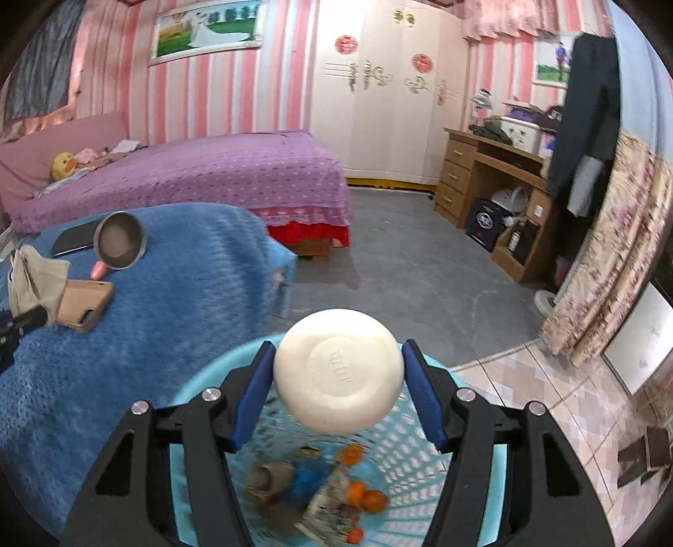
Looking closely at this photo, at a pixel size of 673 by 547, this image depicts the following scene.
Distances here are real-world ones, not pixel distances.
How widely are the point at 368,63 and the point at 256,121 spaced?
1346 millimetres

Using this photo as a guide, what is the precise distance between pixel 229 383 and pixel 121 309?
0.236 m

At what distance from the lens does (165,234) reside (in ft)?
1.092

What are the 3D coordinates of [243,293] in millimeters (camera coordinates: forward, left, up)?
(364, 137, -26)

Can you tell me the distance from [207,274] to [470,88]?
300.8 cm

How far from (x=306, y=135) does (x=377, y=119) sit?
2.541ft

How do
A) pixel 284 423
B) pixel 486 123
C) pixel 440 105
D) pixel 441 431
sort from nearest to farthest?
1. pixel 441 431
2. pixel 284 423
3. pixel 486 123
4. pixel 440 105

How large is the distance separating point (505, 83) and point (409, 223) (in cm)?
172.9

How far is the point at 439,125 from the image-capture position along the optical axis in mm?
2176

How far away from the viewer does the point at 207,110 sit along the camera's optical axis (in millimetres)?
2155

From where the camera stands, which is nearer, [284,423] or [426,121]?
[284,423]

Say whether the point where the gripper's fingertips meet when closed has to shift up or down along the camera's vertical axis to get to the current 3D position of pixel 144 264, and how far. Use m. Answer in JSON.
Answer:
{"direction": "up", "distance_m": 0.052}

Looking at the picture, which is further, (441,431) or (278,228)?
(278,228)

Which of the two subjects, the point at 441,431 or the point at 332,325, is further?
the point at 332,325

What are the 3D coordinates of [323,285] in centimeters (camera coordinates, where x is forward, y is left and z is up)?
(111.0, 6.0, -4.1)

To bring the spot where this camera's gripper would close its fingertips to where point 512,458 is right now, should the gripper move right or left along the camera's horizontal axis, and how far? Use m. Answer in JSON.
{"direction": "right", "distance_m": 0.054}

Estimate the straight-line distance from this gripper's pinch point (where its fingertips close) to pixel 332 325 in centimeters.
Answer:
1.9

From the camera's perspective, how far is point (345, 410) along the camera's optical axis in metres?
0.092

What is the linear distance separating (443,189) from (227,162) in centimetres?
170.6

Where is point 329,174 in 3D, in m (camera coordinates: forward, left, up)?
(0.960, 0.030, 0.397)

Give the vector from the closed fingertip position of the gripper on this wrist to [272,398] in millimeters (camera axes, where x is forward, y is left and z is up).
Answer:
(116, 69, -92)

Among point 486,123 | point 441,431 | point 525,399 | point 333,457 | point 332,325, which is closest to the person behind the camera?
point 441,431

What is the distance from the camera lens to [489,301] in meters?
1.108

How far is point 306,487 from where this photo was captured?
0.237m

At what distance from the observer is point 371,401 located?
0.096 meters

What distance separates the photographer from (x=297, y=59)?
6.693 ft

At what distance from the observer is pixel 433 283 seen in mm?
1192
